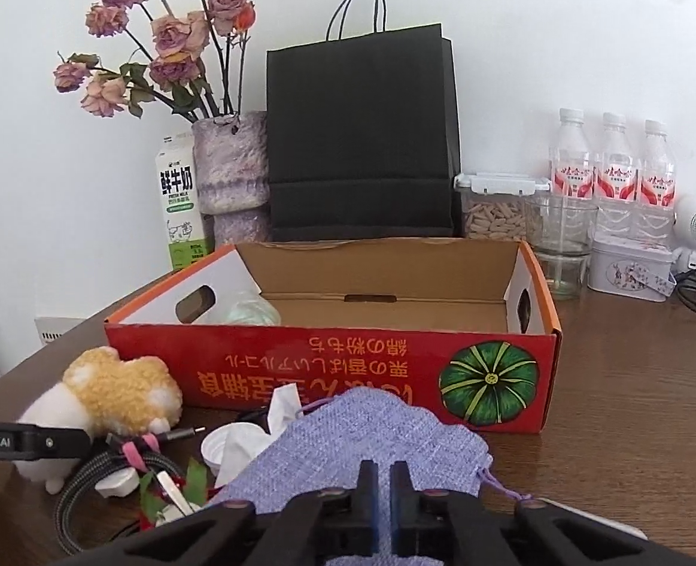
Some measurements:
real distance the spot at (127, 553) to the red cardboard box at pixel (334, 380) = 0.22 metres
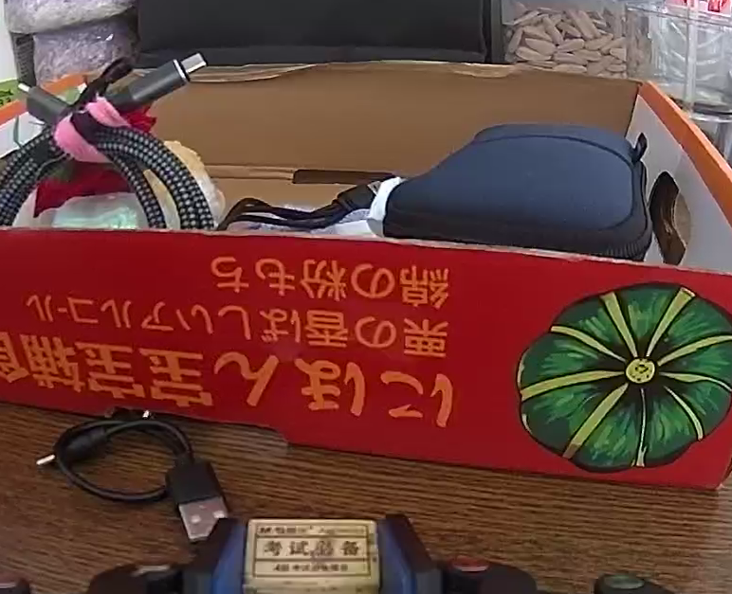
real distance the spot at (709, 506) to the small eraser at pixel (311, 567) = 0.12 metres
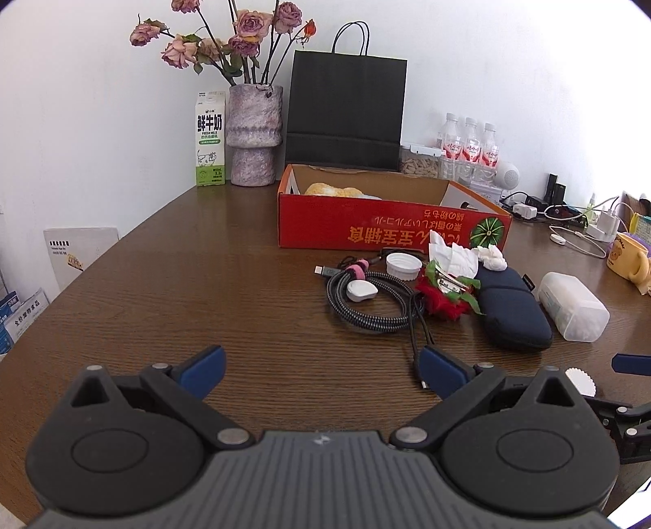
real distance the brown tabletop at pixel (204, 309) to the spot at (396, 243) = 0.25 metres
